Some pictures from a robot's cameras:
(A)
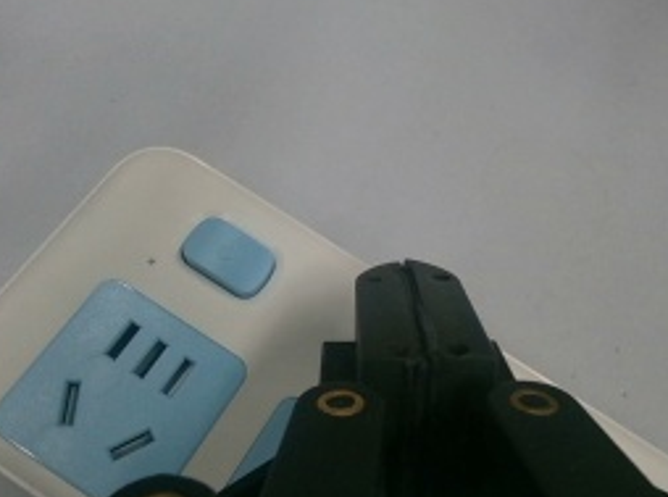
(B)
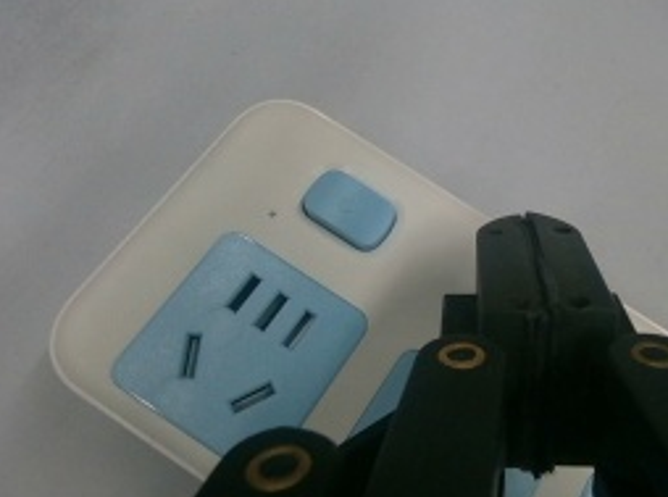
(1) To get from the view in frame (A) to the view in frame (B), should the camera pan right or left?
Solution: left
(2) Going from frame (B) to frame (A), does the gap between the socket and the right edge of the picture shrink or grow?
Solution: grow
